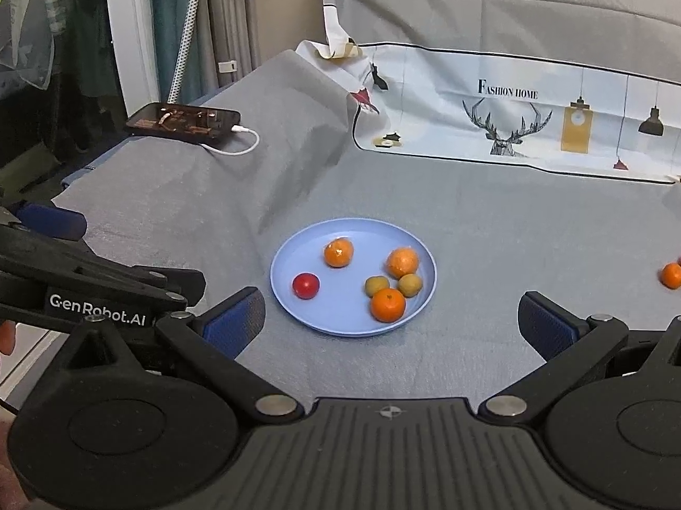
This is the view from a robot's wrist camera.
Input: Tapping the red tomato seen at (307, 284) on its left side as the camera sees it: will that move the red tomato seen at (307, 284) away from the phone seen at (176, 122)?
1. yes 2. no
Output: 1
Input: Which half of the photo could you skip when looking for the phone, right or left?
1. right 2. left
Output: 1
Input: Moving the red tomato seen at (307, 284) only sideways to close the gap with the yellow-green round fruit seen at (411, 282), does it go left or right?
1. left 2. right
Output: 2
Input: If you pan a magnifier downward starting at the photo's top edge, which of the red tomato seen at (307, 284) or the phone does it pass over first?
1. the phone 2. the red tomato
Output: 1
